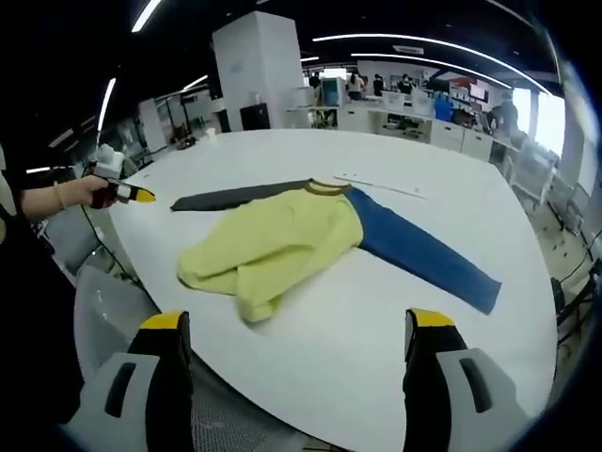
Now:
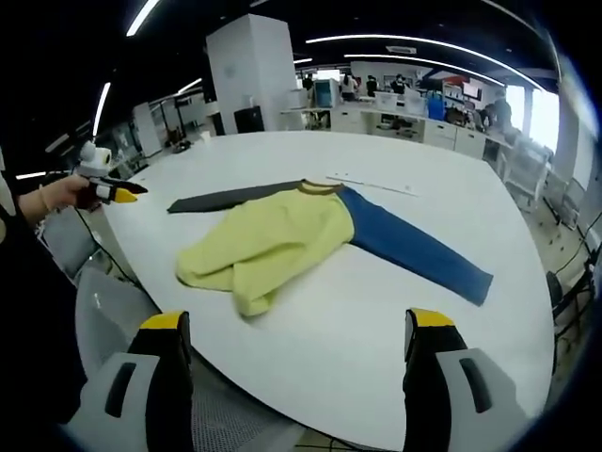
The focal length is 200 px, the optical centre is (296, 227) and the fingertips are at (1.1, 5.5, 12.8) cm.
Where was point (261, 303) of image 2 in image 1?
[265, 309]
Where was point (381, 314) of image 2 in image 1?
[386, 320]
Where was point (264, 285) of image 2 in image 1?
[269, 290]
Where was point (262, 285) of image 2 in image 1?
[267, 290]
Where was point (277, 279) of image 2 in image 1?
[282, 283]
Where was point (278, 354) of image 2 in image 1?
[282, 361]
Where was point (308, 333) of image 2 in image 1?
[313, 340]
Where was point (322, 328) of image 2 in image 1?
[328, 334]
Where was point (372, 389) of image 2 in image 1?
[375, 396]
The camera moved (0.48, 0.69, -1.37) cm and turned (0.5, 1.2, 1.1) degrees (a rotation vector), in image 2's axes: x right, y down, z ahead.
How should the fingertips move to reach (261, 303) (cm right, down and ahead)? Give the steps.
Same point in image 1: (265, 309)
Lens distortion: small
With the camera's turn undone = (265, 309) rotated by (-0.5, -1.2, -1.1) degrees = (262, 312)
Shift in y = 312 - 303 = 9 px, too small to triangulate
Estimated depth ≈ 28.3 cm
Right of the camera ≈ -5.4 cm
Down from the camera ≈ 11.6 cm
From the fingertips = (right, down, depth) - fingertips = (-5.4, 11.6, 28.3) - (1.1, 5.5, 12.8) = (-6.5, 6.1, 15.5) cm
Would the fingertips close on that exact spot? no
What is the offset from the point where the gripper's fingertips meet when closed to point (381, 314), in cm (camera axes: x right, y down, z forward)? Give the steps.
Same point in image 1: (386, 320)
Lens distortion: too large to triangulate
Estimated depth ≈ 25.7 cm
Right of the camera ≈ 12.6 cm
Down from the camera ≈ 13.1 cm
From the fingertips = (right, down, depth) - fingertips = (12.6, 13.1, 25.7) - (1.1, 5.5, 12.8) = (11.5, 7.6, 12.9) cm
Would the fingertips close on that exact spot? no
